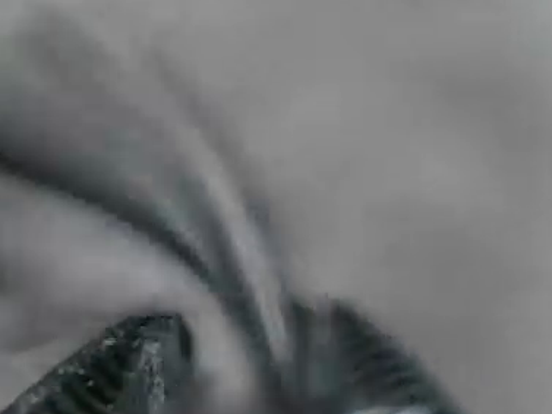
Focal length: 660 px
**Question:** Estimate how far from the lens the point at (x=221, y=13) is.
A. 11.5 cm B. 5.3 cm C. 25.2 cm D. 55.0 cm
**Answer:** A. 11.5 cm

**Question:** What is the depth value of the dark shirt at (x=340, y=70)?
A. 17.4 cm B. 11.9 cm
**Answer:** B. 11.9 cm

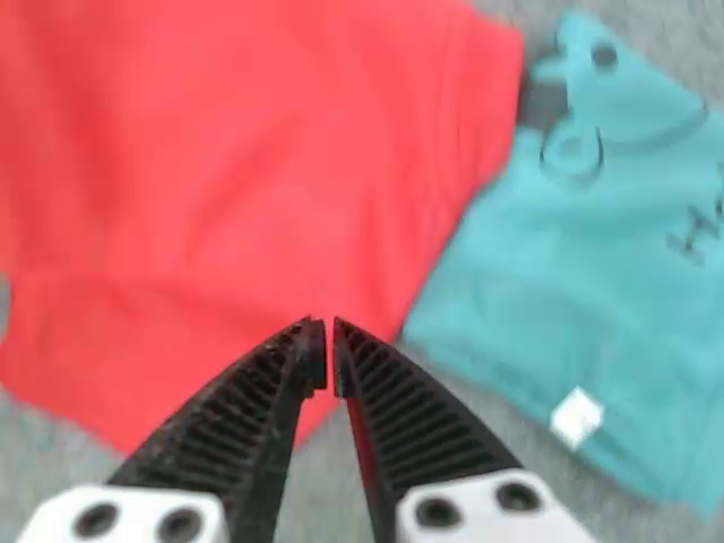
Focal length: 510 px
**Question:** Estimate how far from the lens the point at (x=87, y=267) is.
A. 11.9 cm B. 7.4 cm C. 19.1 cm D. 4.6 cm
**Answer:** C. 19.1 cm

**Question:** What is the depth value of the red shirt at (x=226, y=171)?
A. 19.3 cm B. 32.1 cm C. 53.4 cm D. 88.8 cm
**Answer:** A. 19.3 cm

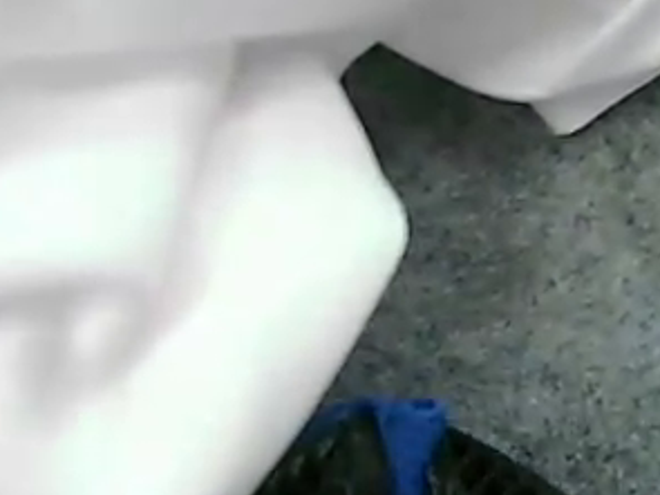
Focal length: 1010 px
**Question:** Estimate how far from the lens the rumpled white cloth at (x=50, y=157) is.
A. 7.9 cm B. 76.4 cm C. 16.8 cm D. 35.8 cm
**Answer:** A. 7.9 cm

**Question:** What is the depth value of the point at (x=569, y=428)?
A. 6.1 cm B. 9.1 cm C. 20.6 cm D. 13.7 cm
**Answer:** D. 13.7 cm

